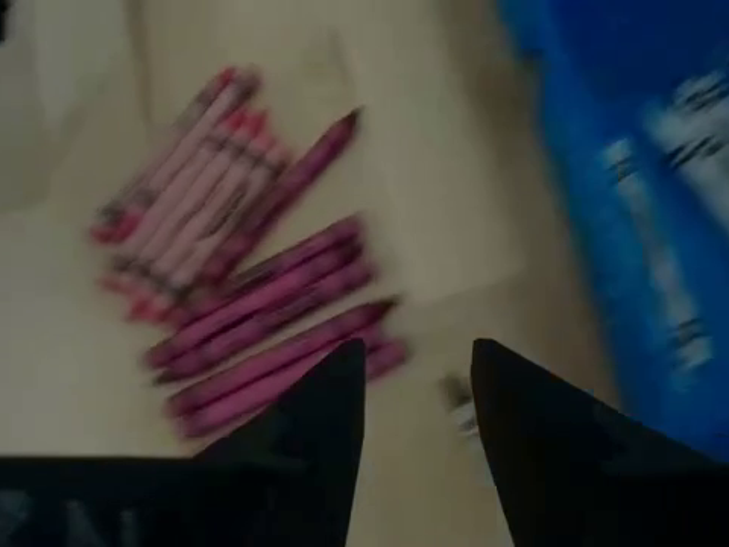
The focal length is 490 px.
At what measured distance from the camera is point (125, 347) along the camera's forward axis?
0.622 feet

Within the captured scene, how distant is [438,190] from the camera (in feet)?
0.624

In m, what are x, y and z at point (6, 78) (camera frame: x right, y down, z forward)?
(-0.164, -0.090, 0.229)

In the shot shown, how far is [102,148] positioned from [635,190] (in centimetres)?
21.5

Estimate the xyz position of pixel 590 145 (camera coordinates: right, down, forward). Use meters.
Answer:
(0.060, -0.034, 0.129)

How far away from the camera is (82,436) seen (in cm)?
18.3

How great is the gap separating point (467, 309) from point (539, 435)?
10.6 cm

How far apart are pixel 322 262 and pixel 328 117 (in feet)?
0.209

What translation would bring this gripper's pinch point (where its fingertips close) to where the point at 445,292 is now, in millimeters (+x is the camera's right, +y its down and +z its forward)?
(17, -13, 71)

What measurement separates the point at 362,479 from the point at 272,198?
0.108 m

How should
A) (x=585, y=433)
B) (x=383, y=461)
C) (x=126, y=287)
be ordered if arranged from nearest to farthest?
(x=585, y=433)
(x=383, y=461)
(x=126, y=287)

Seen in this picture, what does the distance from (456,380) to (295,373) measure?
57 millimetres

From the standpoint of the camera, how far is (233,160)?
0.196 meters

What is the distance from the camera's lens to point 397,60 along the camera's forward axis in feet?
0.678

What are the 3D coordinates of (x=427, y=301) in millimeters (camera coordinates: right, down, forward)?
(23, 10, 180)

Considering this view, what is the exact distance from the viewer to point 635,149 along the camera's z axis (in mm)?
182

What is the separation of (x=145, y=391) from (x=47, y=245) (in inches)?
3.02

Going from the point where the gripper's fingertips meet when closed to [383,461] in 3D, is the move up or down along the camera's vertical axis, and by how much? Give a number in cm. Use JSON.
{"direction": "down", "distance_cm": 4.4}

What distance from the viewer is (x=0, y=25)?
0.371 ft

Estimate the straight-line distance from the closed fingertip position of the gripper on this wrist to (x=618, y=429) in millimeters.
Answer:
49

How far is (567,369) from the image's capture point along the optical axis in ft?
0.551

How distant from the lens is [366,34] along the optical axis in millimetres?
212

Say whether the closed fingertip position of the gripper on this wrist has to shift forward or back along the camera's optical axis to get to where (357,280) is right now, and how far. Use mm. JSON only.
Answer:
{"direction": "forward", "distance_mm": 72}

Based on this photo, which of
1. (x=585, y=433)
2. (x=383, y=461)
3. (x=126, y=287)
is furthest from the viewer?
(x=126, y=287)

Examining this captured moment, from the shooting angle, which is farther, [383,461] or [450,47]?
[450,47]

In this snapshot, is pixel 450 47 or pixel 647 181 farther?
pixel 450 47
